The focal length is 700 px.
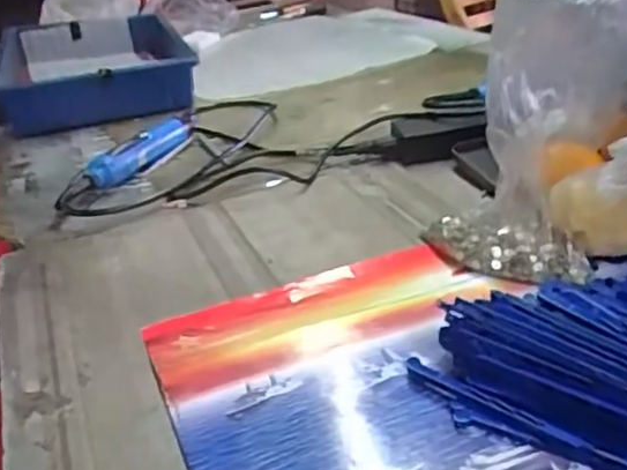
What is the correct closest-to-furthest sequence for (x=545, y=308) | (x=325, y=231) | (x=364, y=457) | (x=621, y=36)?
(x=364, y=457) < (x=545, y=308) < (x=621, y=36) < (x=325, y=231)

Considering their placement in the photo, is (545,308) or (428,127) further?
(428,127)

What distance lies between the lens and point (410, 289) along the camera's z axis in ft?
1.792

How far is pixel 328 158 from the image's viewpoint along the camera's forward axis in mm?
790

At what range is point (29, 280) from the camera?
2.006 ft

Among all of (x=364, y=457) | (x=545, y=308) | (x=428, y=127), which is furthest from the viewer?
(x=428, y=127)

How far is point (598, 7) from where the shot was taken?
1.577 feet

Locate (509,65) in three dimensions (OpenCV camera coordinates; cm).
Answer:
(15.0, -13.0, 53.4)

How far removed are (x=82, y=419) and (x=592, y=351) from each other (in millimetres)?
315

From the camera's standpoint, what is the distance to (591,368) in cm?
39.5

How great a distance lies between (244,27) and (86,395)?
1313 millimetres

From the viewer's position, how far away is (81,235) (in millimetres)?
684

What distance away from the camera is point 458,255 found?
56.6 centimetres

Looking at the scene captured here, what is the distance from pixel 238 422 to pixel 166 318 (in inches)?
5.72

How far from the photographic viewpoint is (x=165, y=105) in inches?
40.89

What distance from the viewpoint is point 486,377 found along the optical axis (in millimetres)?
423

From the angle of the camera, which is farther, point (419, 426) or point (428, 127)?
point (428, 127)

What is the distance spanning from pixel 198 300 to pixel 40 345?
122 mm

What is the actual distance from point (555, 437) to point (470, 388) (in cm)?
5.6

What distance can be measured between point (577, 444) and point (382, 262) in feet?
0.780

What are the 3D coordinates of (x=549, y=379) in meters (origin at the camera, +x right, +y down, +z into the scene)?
(0.137, 0.084, 0.406)

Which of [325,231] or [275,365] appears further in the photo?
[325,231]

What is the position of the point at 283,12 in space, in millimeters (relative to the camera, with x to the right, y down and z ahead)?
(-72, -536, 1670)
